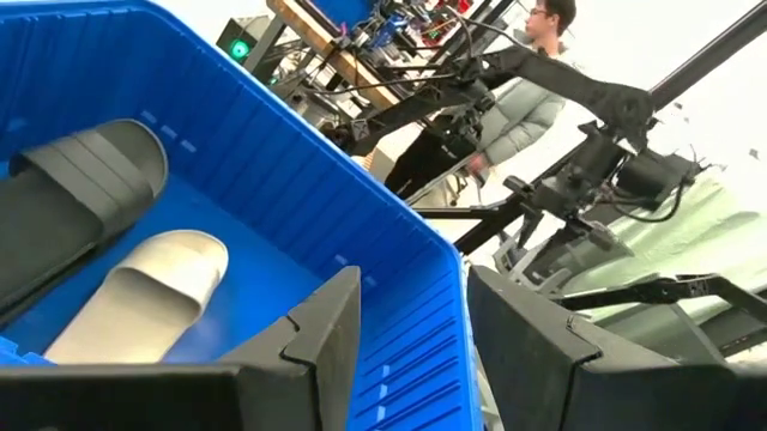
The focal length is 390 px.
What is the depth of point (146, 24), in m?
0.464
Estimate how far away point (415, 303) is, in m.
0.605
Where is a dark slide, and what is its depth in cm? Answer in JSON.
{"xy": [84, 186], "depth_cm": 34.2}
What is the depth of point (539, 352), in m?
0.068
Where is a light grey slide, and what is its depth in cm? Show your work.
Position in the image: (148, 303)
Opposite edges: (106, 278), (179, 336)
Apparent size = √((179 - 106)² + (336 - 278)²) = 93 px
Real size ≈ 9.3 cm
Distance = focal length × real size / apparent size = 390 × 9.3 / 93 = 39.0 cm
